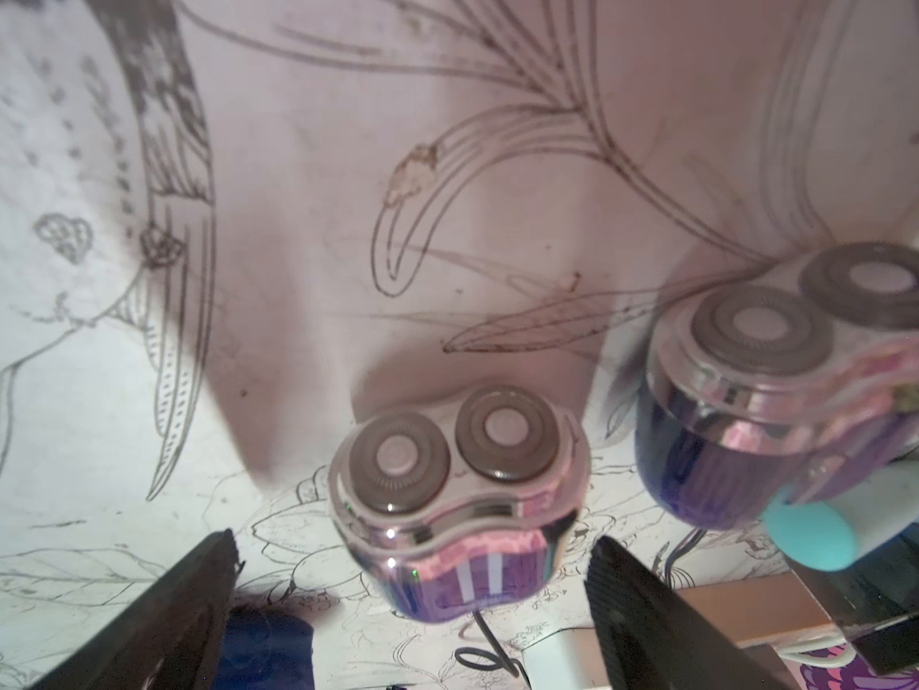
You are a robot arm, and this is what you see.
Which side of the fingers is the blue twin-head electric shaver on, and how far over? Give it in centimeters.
right: 0.8 cm
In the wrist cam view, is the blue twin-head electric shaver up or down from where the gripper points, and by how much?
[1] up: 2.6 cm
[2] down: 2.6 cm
1
